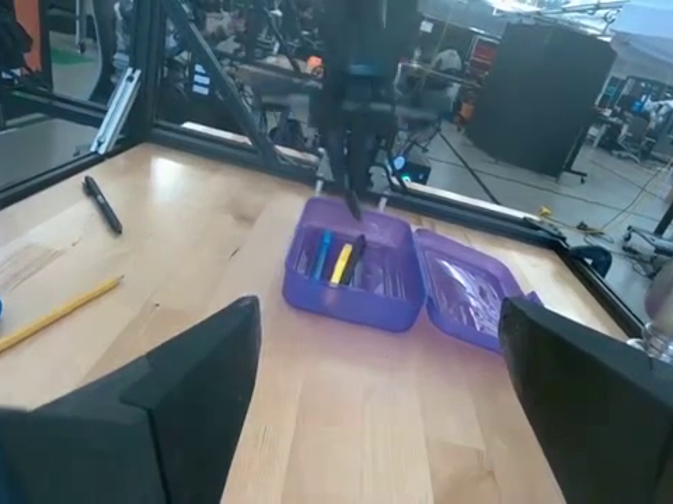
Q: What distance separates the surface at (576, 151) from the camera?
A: Estimated at 462.3 cm.
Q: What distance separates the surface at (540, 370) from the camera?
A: Estimated at 8.9 cm.
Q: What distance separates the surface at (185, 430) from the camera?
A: Estimated at 7.1 cm.
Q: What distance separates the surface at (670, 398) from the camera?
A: Estimated at 6.1 cm.
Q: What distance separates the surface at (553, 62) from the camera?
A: Estimated at 437.9 cm.
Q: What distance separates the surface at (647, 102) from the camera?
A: Estimated at 430.7 cm.
